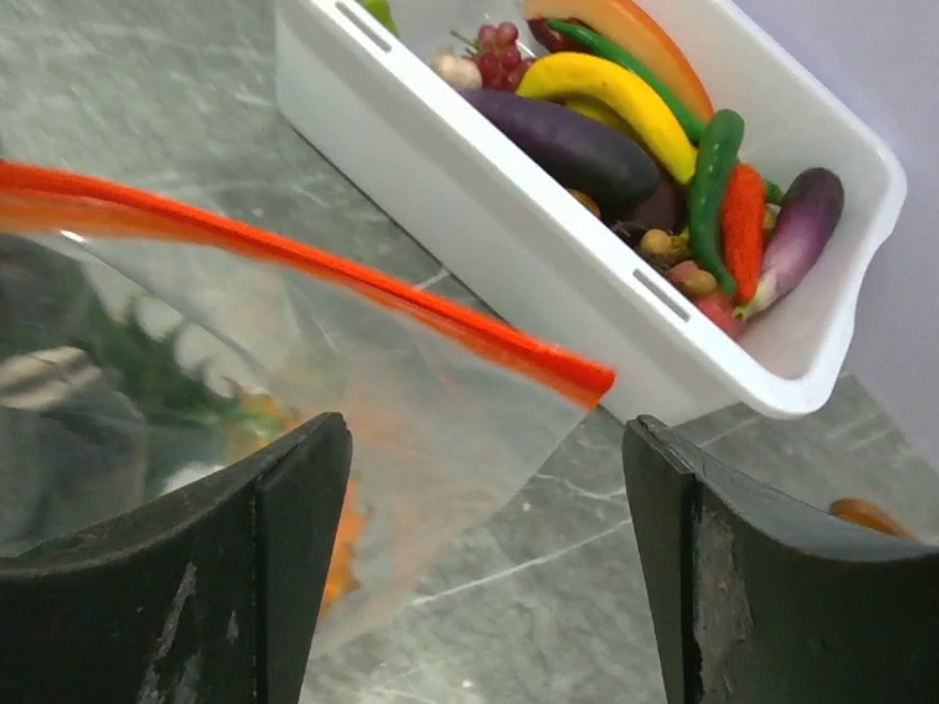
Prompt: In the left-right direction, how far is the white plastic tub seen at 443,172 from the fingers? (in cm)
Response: left by 3.4 cm

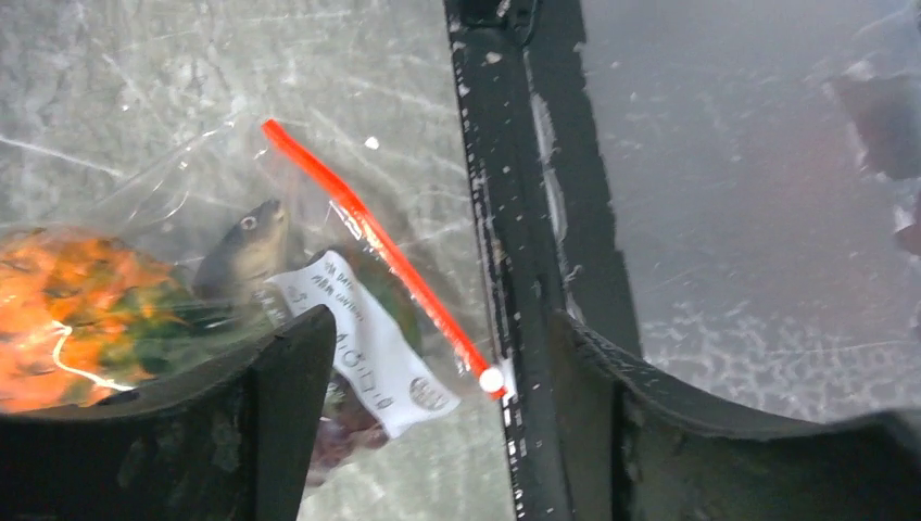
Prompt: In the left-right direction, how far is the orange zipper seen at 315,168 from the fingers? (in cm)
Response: left by 10.4 cm

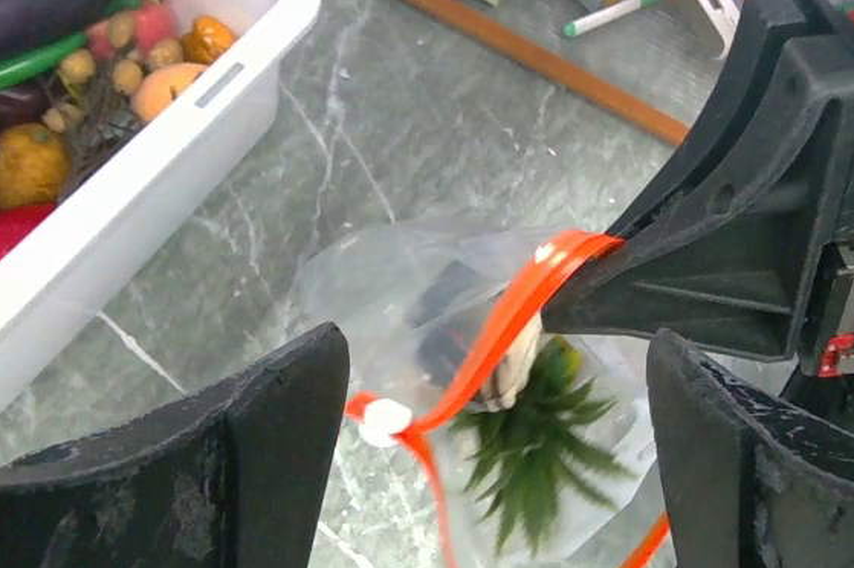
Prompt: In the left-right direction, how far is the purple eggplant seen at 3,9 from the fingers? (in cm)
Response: left by 29.3 cm

